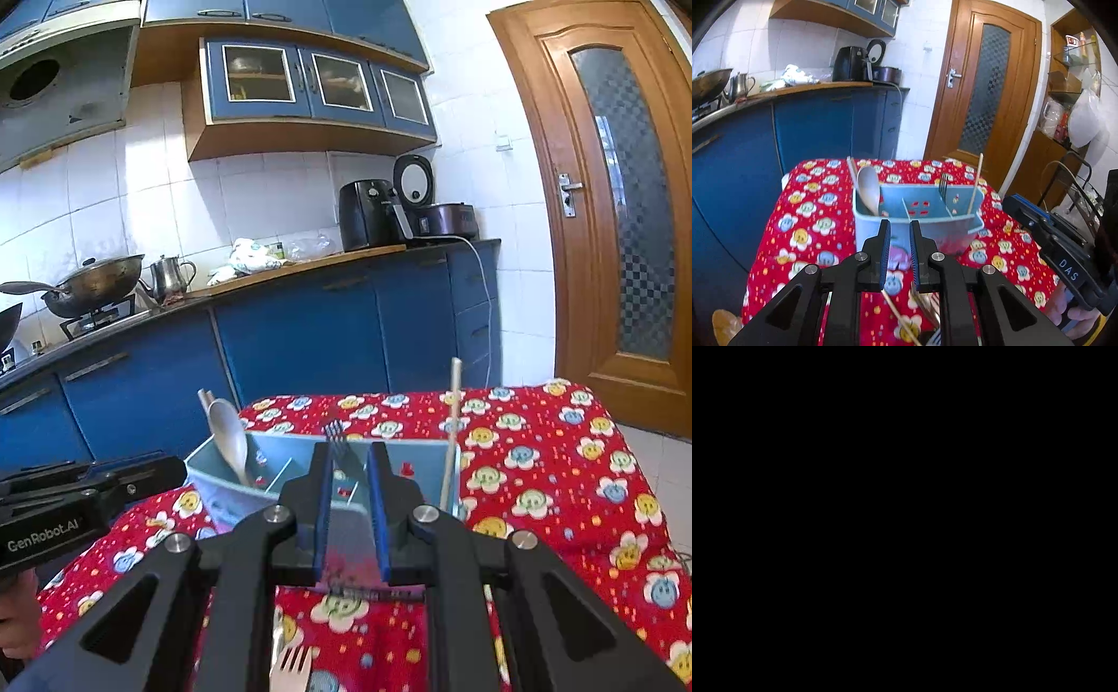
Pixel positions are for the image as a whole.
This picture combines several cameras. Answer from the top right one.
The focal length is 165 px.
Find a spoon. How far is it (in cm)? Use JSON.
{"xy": [867, 186], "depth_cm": 19.7}
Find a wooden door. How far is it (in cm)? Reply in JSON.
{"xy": [984, 93], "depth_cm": 111.5}
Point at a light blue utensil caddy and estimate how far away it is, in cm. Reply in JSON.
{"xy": [961, 226], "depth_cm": 19.4}
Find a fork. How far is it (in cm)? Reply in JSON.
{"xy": [942, 186], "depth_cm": 21.9}
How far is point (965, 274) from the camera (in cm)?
6.6
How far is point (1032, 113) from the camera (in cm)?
100.7
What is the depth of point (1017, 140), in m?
1.182
